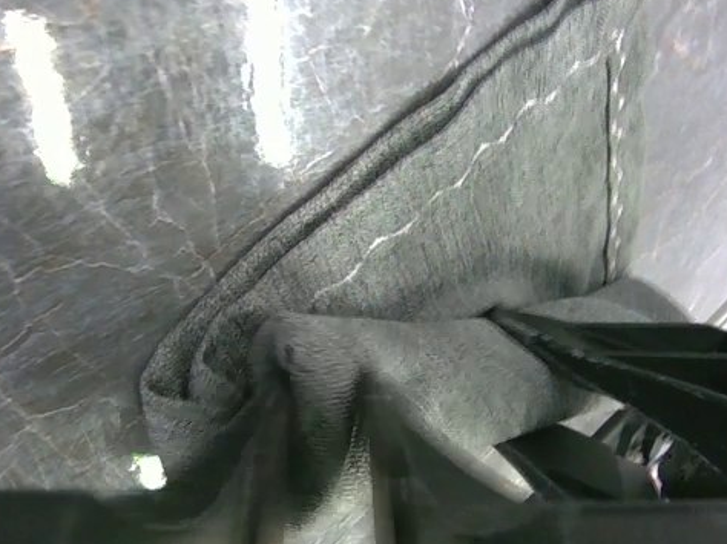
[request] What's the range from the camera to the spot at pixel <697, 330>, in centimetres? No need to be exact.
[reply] Its depth is about 21 cm.
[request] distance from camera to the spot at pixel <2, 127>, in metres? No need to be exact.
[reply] About 0.09 m from the camera.
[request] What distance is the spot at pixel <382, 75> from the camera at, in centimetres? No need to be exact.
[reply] Depth: 14 cm.
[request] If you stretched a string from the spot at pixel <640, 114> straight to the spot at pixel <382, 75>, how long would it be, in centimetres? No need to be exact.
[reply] Roughly 16 cm in a straight line.
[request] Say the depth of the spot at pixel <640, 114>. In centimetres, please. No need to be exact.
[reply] 26 cm from the camera.
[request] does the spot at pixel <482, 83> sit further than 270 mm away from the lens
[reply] No.
